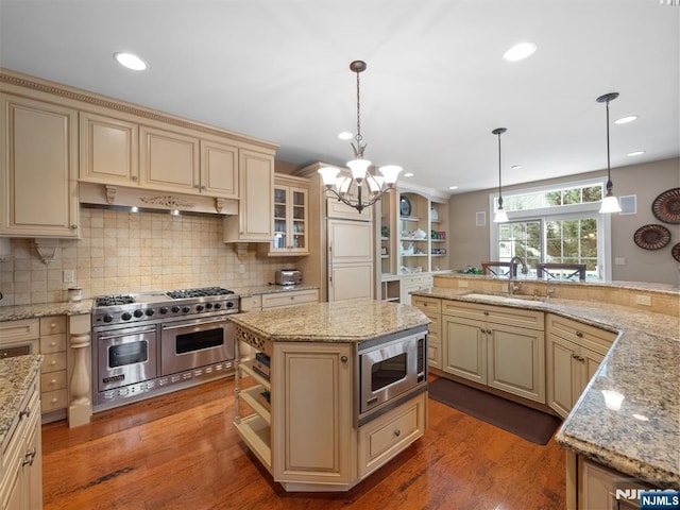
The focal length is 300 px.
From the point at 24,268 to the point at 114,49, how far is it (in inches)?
80.4

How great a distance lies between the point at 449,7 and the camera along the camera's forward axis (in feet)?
5.08

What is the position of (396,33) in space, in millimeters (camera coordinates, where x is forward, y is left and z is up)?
(1731, -331, 1289)

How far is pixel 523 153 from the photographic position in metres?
3.91

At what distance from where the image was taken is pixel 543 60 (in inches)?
78.0

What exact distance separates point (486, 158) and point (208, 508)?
4.64m

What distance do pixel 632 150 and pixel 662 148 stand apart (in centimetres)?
31

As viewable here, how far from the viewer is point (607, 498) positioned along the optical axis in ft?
2.49

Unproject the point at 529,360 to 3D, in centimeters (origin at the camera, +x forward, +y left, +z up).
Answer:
(258, -165, -92)

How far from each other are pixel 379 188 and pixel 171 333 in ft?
7.76

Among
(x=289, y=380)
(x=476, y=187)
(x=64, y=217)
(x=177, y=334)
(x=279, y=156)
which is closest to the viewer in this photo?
(x=289, y=380)

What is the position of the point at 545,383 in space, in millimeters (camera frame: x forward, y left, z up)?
(2504, -1730, -1077)

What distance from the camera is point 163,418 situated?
249cm

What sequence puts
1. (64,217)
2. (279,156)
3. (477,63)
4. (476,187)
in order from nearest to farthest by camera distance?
(477,63) < (64,217) < (279,156) < (476,187)

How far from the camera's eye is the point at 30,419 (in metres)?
1.17

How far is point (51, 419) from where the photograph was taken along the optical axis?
241 cm

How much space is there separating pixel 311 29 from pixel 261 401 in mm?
2288

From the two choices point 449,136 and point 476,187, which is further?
point 476,187

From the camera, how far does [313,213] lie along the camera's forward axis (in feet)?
12.9

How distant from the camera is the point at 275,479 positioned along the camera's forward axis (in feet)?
5.46

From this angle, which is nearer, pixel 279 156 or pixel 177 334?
pixel 177 334

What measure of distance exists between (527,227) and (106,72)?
21.0ft

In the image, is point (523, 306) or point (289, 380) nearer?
point (289, 380)
